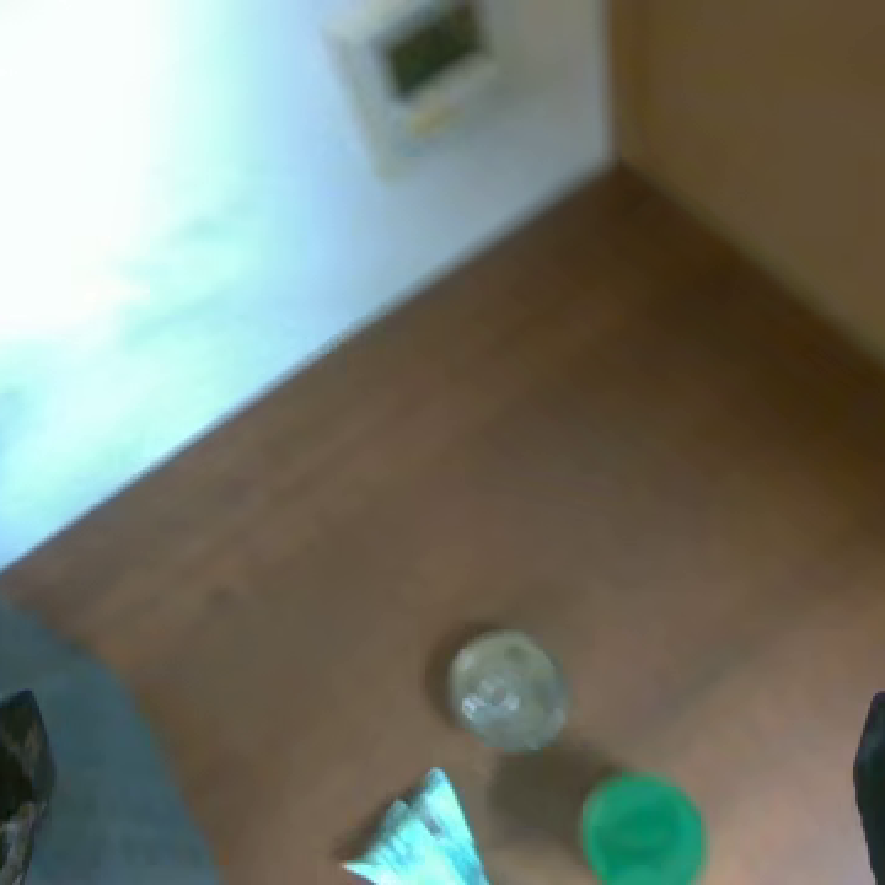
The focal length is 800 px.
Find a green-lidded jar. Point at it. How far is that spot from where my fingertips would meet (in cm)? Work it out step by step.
Where the fingertips would meet: at (455, 732), depth ≈ 9.5 cm
Green-lidded jar: at (642, 827), depth ≈ 43.4 cm
Forward = object depth − fingertip depth = 43.4 − 9.5 = 33.9 cm
Right of the fingertips ≈ 10.2 cm
Down from the fingertips ≈ 17.7 cm
Total distance = √(forward² + right² + down²) = √(33.9² + 10.2² + 17.7²) = 39.6 cm
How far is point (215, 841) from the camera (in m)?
0.548
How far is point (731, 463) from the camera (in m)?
0.608
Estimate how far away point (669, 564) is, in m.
0.581
